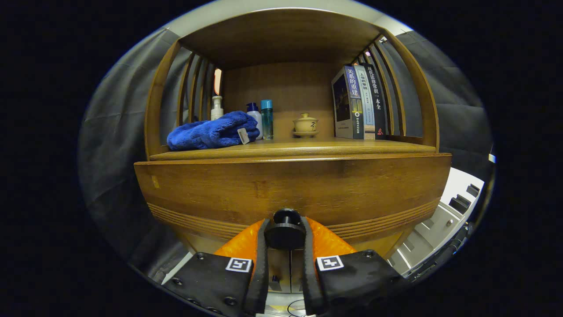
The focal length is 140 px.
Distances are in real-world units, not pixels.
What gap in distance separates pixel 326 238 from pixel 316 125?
1.320 feet

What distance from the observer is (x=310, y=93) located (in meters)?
0.489

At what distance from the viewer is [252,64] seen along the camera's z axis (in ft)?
1.520

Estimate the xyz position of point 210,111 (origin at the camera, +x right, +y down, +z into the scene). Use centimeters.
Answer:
(-26.2, -21.4, 43.1)

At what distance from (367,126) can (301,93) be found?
30.7cm

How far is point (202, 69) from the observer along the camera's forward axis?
0.325 meters

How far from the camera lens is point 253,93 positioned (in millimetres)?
509

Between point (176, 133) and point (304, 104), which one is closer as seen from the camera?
point (176, 133)

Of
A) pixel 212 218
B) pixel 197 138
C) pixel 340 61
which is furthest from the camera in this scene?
pixel 340 61

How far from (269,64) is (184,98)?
397 millimetres

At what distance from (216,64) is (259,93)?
248 millimetres

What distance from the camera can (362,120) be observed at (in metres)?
0.316

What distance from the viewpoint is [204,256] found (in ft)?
0.210

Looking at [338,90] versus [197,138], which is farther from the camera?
[338,90]

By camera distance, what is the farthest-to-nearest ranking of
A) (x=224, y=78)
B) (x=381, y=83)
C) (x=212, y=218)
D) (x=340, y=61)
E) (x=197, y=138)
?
1. (x=224, y=78)
2. (x=340, y=61)
3. (x=381, y=83)
4. (x=197, y=138)
5. (x=212, y=218)

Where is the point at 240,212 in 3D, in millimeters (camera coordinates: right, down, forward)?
(-61, 77, 183)

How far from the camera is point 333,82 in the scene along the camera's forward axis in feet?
1.384

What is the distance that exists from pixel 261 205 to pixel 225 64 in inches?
24.33

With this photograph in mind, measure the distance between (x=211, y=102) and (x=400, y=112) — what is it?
0.579m

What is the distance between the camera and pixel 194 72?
0.952 ft

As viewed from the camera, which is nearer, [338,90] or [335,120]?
[338,90]

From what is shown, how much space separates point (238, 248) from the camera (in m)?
0.088

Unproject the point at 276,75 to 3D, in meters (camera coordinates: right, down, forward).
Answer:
(-0.033, -0.411, 0.482)
